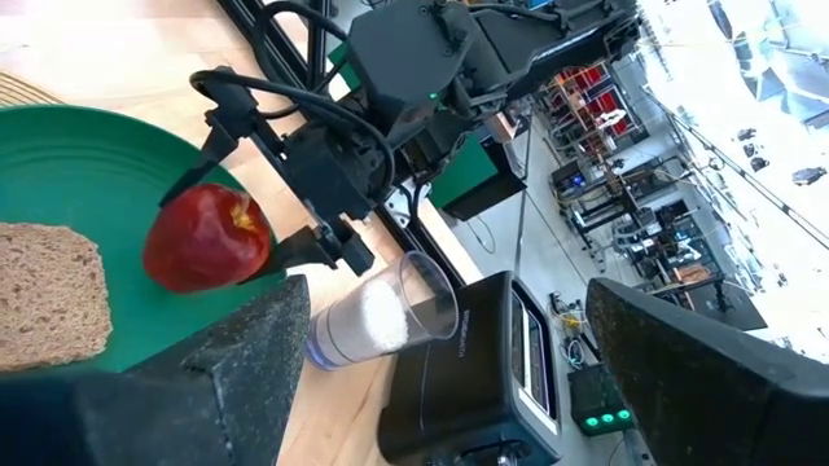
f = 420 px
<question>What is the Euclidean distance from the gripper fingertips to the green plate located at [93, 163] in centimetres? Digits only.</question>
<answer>33.9</answer>
